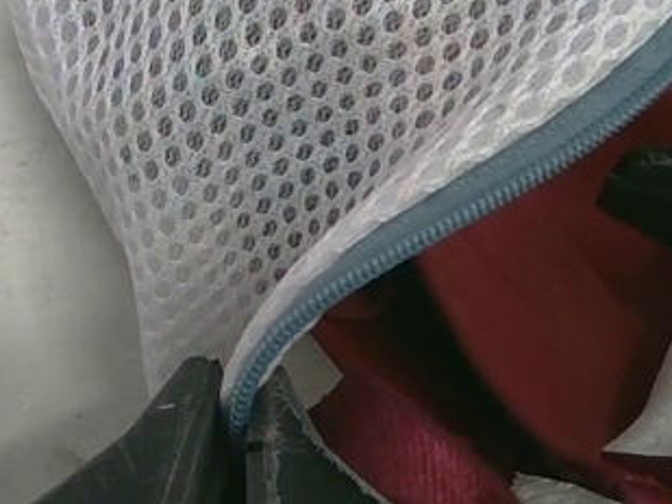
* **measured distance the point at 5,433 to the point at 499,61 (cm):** 11
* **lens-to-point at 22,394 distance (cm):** 17
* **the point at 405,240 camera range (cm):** 12
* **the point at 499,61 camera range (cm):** 12
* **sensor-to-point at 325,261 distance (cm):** 12
